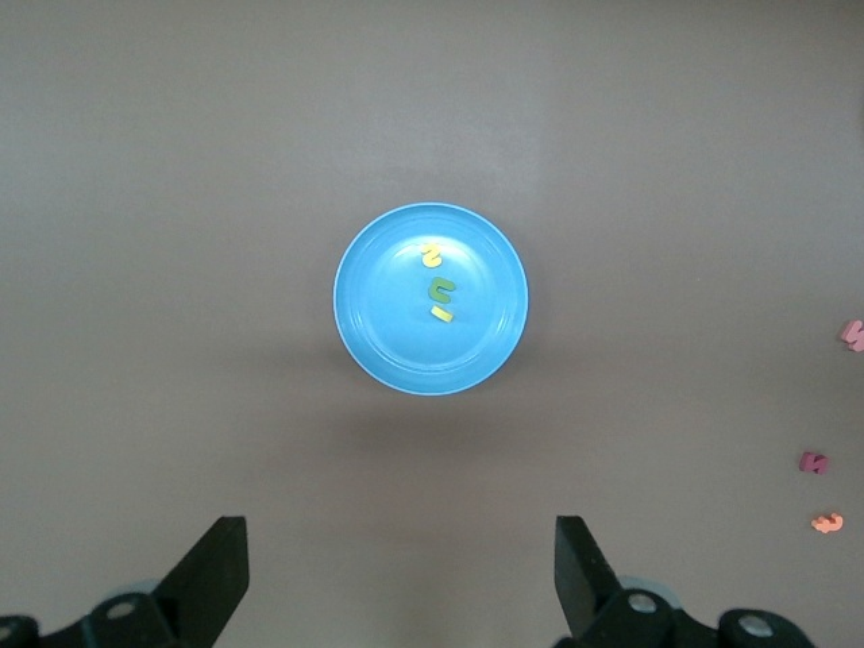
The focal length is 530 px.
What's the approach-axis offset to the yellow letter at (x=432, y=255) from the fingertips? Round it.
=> 39 cm
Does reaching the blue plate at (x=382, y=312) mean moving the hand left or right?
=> left
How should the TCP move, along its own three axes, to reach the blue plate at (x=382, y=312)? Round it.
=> 5 cm left, then 5 cm up, then 39 cm forward
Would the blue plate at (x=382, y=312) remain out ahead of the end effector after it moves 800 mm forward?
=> nope
